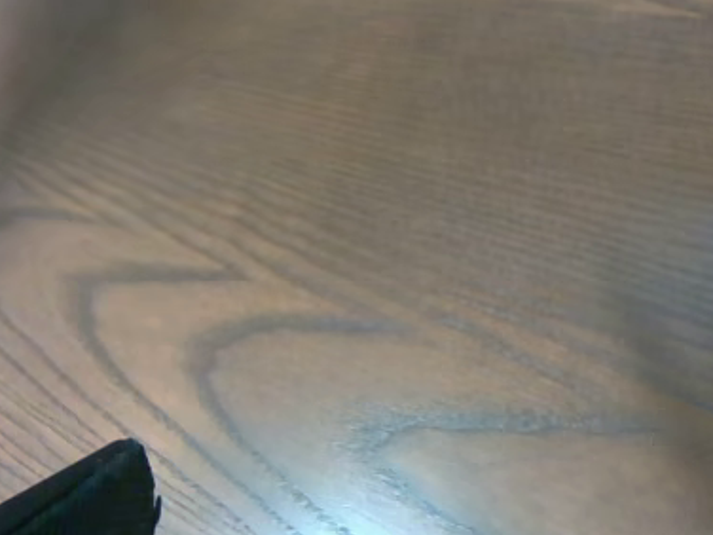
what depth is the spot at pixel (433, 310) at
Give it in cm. ~26.0 cm
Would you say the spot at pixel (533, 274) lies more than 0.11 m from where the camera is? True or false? True
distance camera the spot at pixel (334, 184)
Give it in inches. ~12.1 in
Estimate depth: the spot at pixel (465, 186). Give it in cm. ~27.4 cm
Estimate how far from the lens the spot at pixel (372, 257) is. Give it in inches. ~11.1 in
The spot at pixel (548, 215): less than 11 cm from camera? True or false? False
